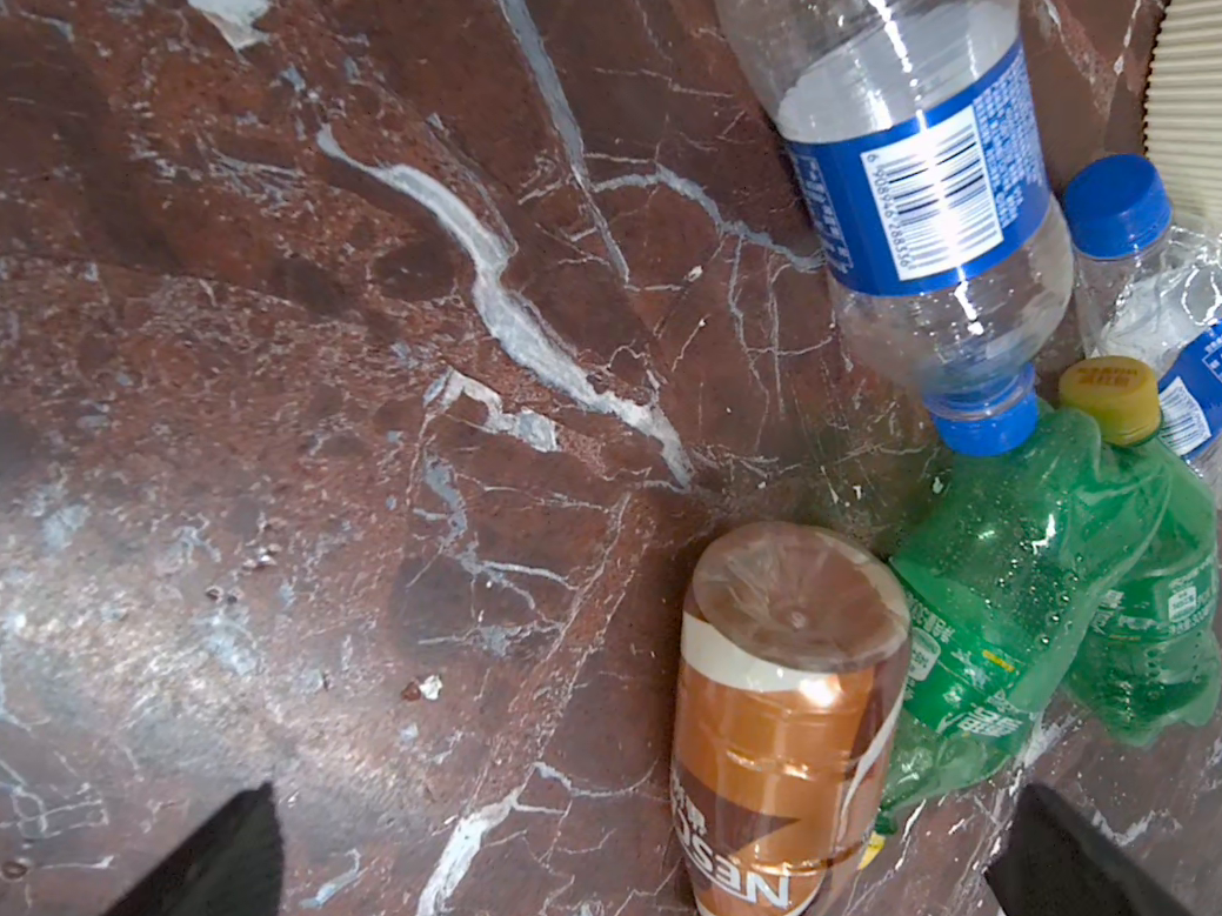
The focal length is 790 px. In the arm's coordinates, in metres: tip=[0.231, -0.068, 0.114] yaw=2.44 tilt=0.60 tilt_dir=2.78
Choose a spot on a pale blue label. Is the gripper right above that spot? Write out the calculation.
Pale blue label: pixel (925, 199)
Going straight down, the gripper lands at: (377, 513)
Offset right in the image ≈ 0.112 m
Offset up in the image ≈ 0.064 m
Image right, in the arm's axes = (cos(yaw), sin(yaw)) = (cos(2.44), sin(2.44)) = (-0.764, 0.645)
Image up, in the arm's axes = (-sin(yaw), cos(yaw)) = (-0.645, -0.764)
Move = offset right · image right + offset up · image up = 0.112 · (-0.764, 0.645) + 0.064 · (-0.645, -0.764) = (-0.127, 0.023) m
Target = tip + move = (0.231, -0.068) + (-0.127, 0.023) = (0.104, -0.045) m
Length of the move = √((-0.127)² + 0.023²) = 0.129 m
Lined up (within 0.02 m)? 0.129 ≥ 0.02, so no
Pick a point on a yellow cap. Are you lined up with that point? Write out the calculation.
Yellow cap: pixel (1106, 385)
Going straight down, the gripper lands at: (377, 513)
Offset right in the image ≈ 0.236 m
Offset up in the image ≈ 0.001 m
Image right, in the arm's axes = (cos(yaw), sin(yaw)) = (cos(2.44), sin(2.44)) = (-0.764, 0.645)
Image up, in the arm's axes = (-sin(yaw), cos(yaw)) = (-0.645, -0.764)
Move = offset right · image right + offset up · image up = 0.236 · (-0.764, 0.645) + 0.001 · (-0.645, -0.764) = (-0.181, 0.151) m
Target = tip + move = (0.231, -0.068) + (-0.181, 0.151) = (0.050, 0.083) m
Length of the move = √((-0.181)² + 0.151²) = 0.236 m
Lined up (within 0.02 m)? 0.236 ≥ 0.02, so no
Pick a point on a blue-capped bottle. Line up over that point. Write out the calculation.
Blue-capped bottle: pixel (1168, 292)
Going straight down, the gripper lands at: (377, 513)
Offset right in the image ≈ 0.277 m
Offset up in the image ≈ 0.027 m
Image right, in the arm's axes = (cos(yaw), sin(yaw)) = (cos(2.44), sin(2.44)) = (-0.764, 0.645)
Image up, in the arm's axes = (-sin(yaw), cos(yaw)) = (-0.645, -0.764)
Move = offset right · image right + offset up · image up = 0.277 · (-0.764, 0.645) + 0.027 · (-0.645, -0.764) = (-0.229, 0.158) m
Target = tip + move = (0.231, -0.068) + (-0.229, 0.158) = (0.002, 0.090) m
Length of the move = √((-0.229)² + 0.158²) = 0.278 m
Lined up already (within 0.02 m)? 0.278 ≥ 0.02, so no
